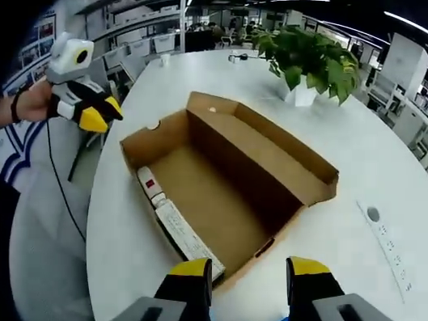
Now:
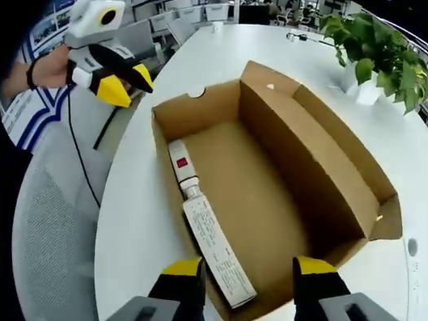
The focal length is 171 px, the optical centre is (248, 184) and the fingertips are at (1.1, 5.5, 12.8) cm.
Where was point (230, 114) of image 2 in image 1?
[183, 139]
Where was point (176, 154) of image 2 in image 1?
[145, 178]
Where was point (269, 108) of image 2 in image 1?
[213, 129]
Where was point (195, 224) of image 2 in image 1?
[166, 222]
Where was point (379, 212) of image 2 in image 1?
[323, 189]
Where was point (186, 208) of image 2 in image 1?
[158, 212]
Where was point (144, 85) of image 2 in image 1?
[116, 114]
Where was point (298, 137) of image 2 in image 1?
[241, 149]
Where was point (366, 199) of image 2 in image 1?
[307, 181]
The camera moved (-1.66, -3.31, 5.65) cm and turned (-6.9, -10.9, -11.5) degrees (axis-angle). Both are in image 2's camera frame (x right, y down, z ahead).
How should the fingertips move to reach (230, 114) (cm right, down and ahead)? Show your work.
Match in image 1: (183, 139)
Lens distortion: small
With the camera's turn undone = (183, 139) rotated by (6.9, 10.9, 11.5) degrees = (228, 110)
Shift in y = 110 − 114 = -4 px, too small to triangulate
Depth by eye ≈ 29.4 cm
Right of the camera ≈ -3.2 cm
Down from the camera ≈ -12.9 cm
Offset = (right, down, depth) − fingertips = (-3.2, -12.9, 29.4) − (1.1, 5.5, 12.8) = (-4.3, -18.4, 16.6) cm
Would closing now pinch that exact spot? no
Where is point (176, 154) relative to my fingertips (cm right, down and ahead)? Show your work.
Match in image 1: (145, 178)
Lens distortion: too large to triangulate
Depth by eye ≈ 23.9 cm
Right of the camera ≈ -10.7 cm
Down from the camera ≈ -4.5 cm
Offset = (right, down, depth) − fingertips = (-10.7, -4.5, 23.9) − (1.1, 5.5, 12.8) = (-11.8, -10.0, 11.1) cm
Would closing now pinch that exact spot? no
